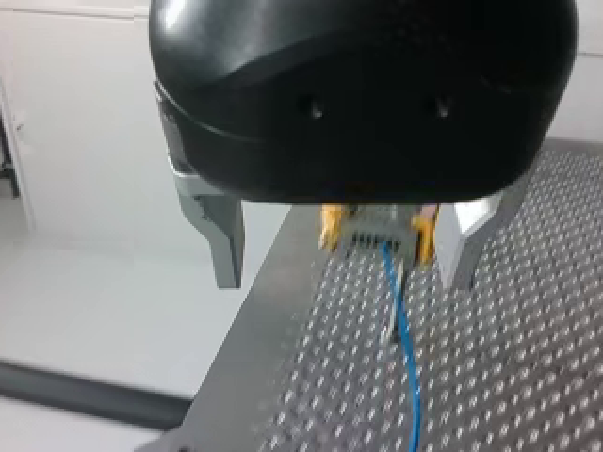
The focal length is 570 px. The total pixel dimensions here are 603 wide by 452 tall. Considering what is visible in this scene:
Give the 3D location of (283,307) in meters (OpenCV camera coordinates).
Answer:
(-0.016, 0.071, 0.495)

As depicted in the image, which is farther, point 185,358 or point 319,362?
point 185,358

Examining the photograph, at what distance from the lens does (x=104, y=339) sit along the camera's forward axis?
1.45 metres

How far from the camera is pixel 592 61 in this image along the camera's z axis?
3.366 feet

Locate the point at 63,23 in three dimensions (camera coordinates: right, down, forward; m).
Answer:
(-0.599, -0.509, 1.458)

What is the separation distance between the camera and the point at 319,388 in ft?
1.36

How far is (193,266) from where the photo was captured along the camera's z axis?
1.74 meters

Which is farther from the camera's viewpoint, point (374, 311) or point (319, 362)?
point (374, 311)

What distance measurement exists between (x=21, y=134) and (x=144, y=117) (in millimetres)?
399

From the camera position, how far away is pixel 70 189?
1.71m

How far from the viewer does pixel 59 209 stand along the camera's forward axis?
1.76 meters

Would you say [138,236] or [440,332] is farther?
[138,236]

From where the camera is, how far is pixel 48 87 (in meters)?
1.56

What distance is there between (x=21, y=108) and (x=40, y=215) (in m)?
0.35

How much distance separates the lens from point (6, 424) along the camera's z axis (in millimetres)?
1224

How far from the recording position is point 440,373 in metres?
0.44

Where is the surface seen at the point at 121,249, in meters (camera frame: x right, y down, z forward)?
(-0.564, 0.074, 1.791)

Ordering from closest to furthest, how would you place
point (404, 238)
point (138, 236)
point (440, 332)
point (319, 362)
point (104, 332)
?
point (404, 238), point (319, 362), point (440, 332), point (104, 332), point (138, 236)

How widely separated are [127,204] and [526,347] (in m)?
1.42

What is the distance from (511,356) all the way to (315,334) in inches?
6.17

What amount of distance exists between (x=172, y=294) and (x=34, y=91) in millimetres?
667

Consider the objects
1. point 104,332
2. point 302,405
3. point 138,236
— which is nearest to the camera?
point 302,405

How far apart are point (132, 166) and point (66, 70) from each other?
0.973 ft
